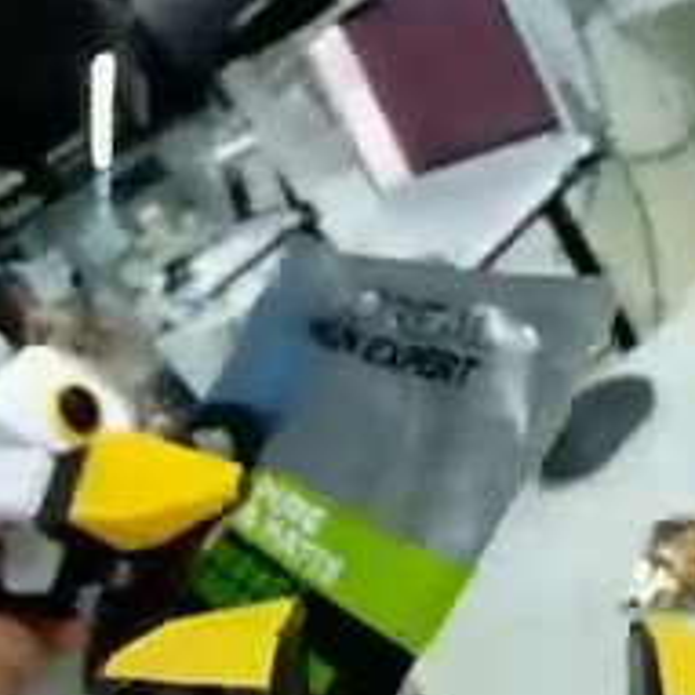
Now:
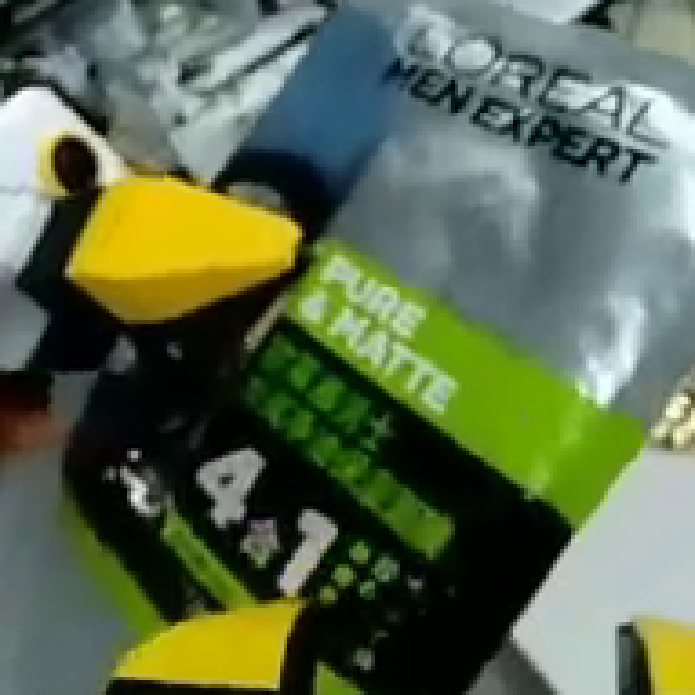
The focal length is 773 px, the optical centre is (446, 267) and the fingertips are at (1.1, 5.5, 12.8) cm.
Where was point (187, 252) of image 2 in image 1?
[159, 494]
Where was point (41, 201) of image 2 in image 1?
[48, 455]
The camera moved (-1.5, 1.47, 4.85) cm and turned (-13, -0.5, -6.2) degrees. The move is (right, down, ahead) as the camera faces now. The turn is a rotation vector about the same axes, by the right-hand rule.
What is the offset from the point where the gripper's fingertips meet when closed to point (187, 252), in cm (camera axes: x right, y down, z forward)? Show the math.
Same point in image 1: (159, 494)
Lens distortion: too large to triangulate
Estimated depth: about 14.8 cm
Right of the camera: about -5.2 cm
Down from the camera: about -0.3 cm
From the fingertips = (right, down, depth) - fingertips = (-5.2, -0.3, 14.8) - (1.1, 5.5, 12.8) = (-6.3, -5.8, 2.0) cm
Between the fingers? no
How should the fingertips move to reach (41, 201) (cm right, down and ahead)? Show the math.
Same point in image 1: (48, 455)
Lens distortion: too large to triangulate
Estimated depth: about 16.4 cm
Right of the camera: about -9.6 cm
Down from the camera: about -1.6 cm
From the fingertips = (right, down, depth) - fingertips = (-9.6, -1.6, 16.4) - (1.1, 5.5, 12.8) = (-10.7, -7.1, 3.6) cm
Between the fingers? no
